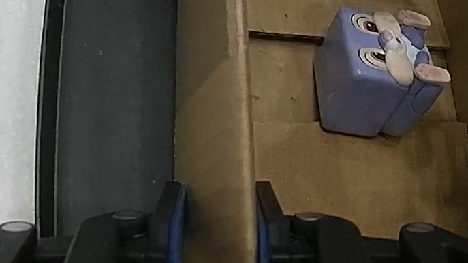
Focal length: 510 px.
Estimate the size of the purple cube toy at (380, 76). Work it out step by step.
Real size ≈ 5.5 cm
Edge pixels: (377, 136), (385, 13)
Size in pixels = √((385 - 377)² + (136 - 13)²) = 123 px
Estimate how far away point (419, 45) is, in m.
0.21
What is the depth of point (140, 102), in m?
0.22
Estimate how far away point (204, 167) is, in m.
0.15
